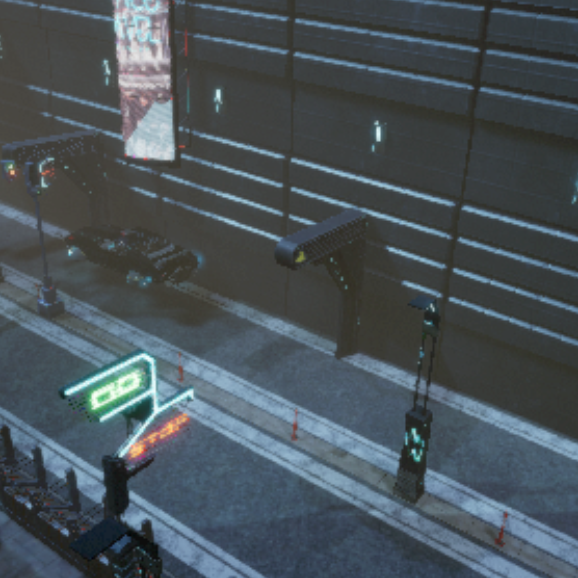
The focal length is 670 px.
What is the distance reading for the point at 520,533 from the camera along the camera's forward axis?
1510 centimetres

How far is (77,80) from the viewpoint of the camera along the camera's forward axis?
26.7 m

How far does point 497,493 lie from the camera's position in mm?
16216

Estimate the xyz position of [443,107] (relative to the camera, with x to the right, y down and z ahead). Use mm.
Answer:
(4140, -4816, 17060)

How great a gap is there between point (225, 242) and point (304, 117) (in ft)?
20.0

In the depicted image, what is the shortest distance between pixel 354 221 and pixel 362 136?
2.51 m

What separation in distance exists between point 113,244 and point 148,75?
6161 millimetres

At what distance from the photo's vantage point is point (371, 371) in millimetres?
21064

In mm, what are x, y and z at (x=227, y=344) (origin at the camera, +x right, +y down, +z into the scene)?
(-1863, 1782, 22398)

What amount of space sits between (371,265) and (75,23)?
14348 millimetres

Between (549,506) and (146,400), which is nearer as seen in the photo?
(146,400)

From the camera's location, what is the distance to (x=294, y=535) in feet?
49.8

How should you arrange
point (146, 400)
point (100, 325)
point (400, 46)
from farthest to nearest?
point (100, 325), point (400, 46), point (146, 400)

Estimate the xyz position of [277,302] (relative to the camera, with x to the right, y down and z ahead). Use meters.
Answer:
(-0.26, 0.45, 23.91)

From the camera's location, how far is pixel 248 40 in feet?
67.5

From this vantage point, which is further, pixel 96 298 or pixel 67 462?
pixel 96 298

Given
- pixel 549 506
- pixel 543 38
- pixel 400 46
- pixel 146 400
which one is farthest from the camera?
pixel 400 46

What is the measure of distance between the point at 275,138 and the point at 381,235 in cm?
481

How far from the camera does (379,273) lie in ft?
66.8

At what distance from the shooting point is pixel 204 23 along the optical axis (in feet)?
70.2

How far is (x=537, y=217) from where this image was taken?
1661 cm

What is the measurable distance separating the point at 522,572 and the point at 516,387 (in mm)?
5904
